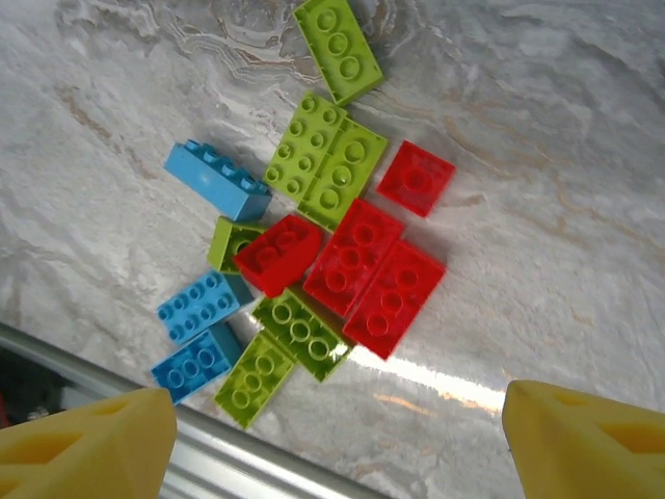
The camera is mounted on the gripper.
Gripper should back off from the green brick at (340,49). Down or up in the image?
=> down
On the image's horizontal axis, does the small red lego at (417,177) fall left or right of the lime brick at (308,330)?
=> right
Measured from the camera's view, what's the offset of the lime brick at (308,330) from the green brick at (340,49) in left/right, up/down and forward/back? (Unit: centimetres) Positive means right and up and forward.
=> -2, -17, 2
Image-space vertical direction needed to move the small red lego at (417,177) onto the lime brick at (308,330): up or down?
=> down
